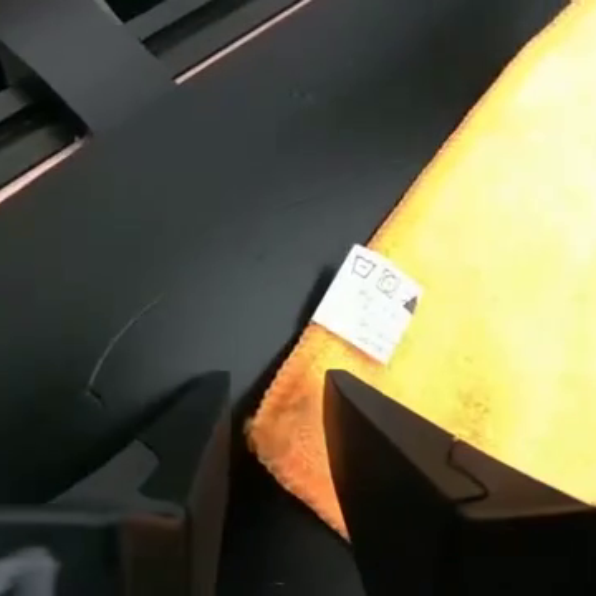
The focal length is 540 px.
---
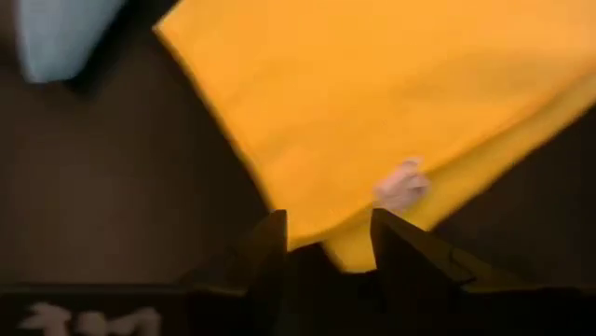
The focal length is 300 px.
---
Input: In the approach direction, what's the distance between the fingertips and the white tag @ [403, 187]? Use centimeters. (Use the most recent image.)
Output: ~2.6 centimeters
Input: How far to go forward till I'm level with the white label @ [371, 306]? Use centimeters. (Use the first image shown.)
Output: ~1.8 centimeters
